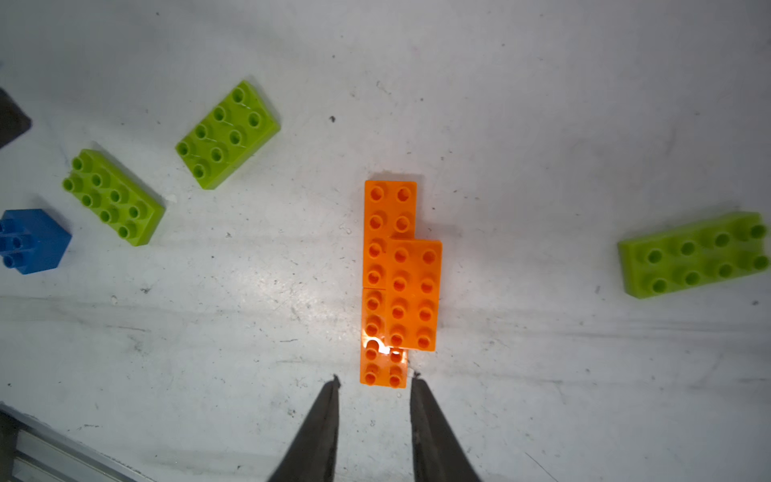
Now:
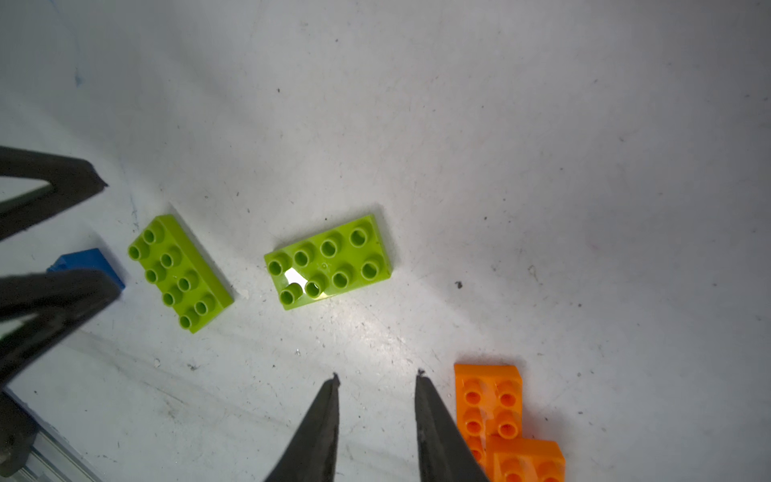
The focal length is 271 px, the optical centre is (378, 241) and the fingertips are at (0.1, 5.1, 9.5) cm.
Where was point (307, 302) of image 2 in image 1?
[219, 173]
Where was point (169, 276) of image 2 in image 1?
[103, 200]
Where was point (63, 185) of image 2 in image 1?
out of view
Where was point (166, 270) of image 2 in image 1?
[99, 194]
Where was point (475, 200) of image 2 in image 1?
[323, 43]
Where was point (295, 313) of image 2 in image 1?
[216, 199]
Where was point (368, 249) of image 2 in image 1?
[248, 104]
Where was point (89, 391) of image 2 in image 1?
[59, 358]
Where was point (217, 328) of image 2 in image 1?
[157, 241]
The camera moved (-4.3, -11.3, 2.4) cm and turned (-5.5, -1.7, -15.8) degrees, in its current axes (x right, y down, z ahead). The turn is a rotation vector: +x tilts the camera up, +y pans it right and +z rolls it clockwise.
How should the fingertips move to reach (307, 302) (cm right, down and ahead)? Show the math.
Same point in image 1: (219, 173)
Lens distortion: small
Without the rotation = (219, 173) rotated by (5.5, 1.7, 15.8) degrees = (252, 105)
Parallax in y = 105 - 302 = -197 px
Pixels from centre = 105 - 241 = -136 px
Depth = (focal length * move down - pixels from centre * move ahead) / parallax = (271 * (-11.3) - (-136) * 2.4) / (-197) = (-3062.3 - (-326.4)) / (-197) = -2735.9 / (-197) = 13.9 cm
Right of the camera ~ -3.6 cm
Down from the camera ~ 2.9 cm
Offset = (right, down, depth) - fingertips = (-3.6, 2.9, 13.9) - (0.1, 5.1, 9.5) = (-3.7, -2.2, 4.4) cm
If I closed now, would that point be between the fingertips? no
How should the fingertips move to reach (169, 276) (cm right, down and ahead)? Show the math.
Same point in image 1: (103, 200)
Lens distortion: small
Without the rotation = (103, 200) rotated by (5.5, 1.7, 15.8) degrees = (135, 102)
Parallax in y = 102 - 276 = -174 px
Pixels from centre = 102 - 241 = -139 px
Depth = (focal length * move down - pixels from centre * move ahead) / parallax = (271 * (-11.3) - (-139) * 2.4) / (-174) = (-3062.3 - (-333.6)) / (-174) = -2728.7 / (-174) = 15.7 cm
Right of the camera ~ -12.2 cm
Down from the camera ~ 1.9 cm
Offset = (right, down, depth) - fingertips = (-12.2, 1.9, 15.7) - (0.1, 5.1, 9.5) = (-12.3, -3.2, 6.2) cm
If I closed now, would that point be between the fingertips? no
